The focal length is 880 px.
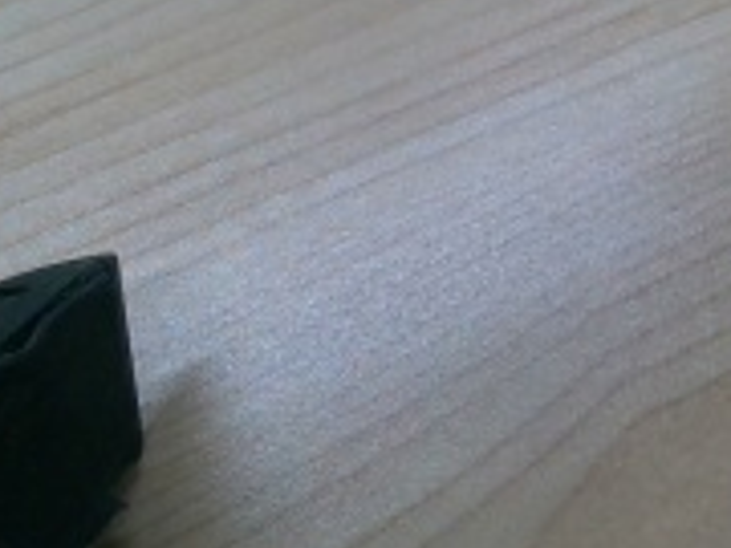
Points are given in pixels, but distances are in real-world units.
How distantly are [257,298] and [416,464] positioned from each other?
0.090 feet

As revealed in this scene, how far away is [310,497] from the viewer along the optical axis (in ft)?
0.318

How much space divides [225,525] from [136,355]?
0.022m

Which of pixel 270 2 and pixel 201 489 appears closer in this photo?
pixel 201 489

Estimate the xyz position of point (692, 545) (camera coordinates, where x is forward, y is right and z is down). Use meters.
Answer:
(0.090, 0.034, 0.029)

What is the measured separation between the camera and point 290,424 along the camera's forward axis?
100mm

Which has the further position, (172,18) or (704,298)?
(172,18)

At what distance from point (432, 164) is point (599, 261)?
0.080 feet

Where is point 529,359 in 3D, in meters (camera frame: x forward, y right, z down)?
(0.100, 0.019, 0.010)

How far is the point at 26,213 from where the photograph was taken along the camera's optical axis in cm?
11.5

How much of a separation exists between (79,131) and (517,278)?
6.0 cm

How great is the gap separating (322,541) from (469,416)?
20 millimetres

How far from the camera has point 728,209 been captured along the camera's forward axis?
10.5 cm

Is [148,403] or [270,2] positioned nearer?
[148,403]

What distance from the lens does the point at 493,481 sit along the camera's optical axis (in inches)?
3.75

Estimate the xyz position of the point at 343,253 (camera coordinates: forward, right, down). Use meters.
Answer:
(0.108, -0.002, -0.003)

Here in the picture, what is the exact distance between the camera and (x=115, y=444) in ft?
0.284

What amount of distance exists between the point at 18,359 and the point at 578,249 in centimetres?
6.3

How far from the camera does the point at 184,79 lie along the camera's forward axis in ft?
0.397

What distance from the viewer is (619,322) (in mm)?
101

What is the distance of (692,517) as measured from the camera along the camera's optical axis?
0.299 feet
